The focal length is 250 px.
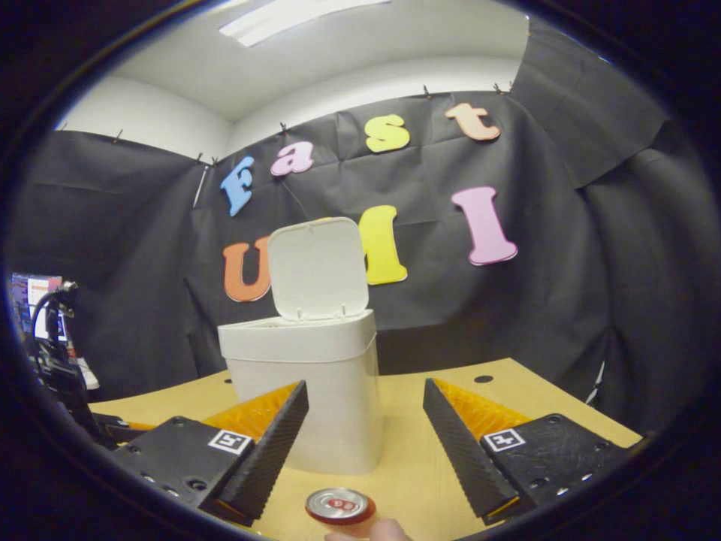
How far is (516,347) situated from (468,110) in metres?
1.101

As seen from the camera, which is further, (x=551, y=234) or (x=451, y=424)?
(x=551, y=234)

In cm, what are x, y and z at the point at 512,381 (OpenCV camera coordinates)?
(41.3, 33.8, 48.5)

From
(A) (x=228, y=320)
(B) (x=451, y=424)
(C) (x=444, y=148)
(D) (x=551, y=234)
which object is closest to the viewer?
(B) (x=451, y=424)

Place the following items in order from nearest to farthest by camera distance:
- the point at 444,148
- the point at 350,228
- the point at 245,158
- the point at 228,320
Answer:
1. the point at 350,228
2. the point at 444,148
3. the point at 228,320
4. the point at 245,158

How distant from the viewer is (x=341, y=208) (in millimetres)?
887

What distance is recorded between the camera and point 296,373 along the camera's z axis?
24.4 centimetres

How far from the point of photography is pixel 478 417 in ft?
0.272

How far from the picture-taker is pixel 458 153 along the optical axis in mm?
756

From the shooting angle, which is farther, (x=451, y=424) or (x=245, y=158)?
(x=245, y=158)

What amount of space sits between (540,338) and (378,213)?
29.92 inches

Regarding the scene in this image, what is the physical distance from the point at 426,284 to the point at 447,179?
1.447 feet

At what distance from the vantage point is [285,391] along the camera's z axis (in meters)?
0.125

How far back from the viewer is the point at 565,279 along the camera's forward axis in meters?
0.579

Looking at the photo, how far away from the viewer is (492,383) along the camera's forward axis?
511 mm

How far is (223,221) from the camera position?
1080 mm

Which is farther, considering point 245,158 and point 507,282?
point 245,158

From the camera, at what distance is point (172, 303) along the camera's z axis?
36.27 inches

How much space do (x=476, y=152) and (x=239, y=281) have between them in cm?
114.3

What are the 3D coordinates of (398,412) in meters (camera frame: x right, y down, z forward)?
(0.088, 0.381, 0.467)

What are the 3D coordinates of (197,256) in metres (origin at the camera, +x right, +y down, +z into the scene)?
(-0.865, -0.092, 1.057)

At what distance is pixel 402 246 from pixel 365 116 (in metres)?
0.800

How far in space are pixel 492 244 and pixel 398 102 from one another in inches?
36.69
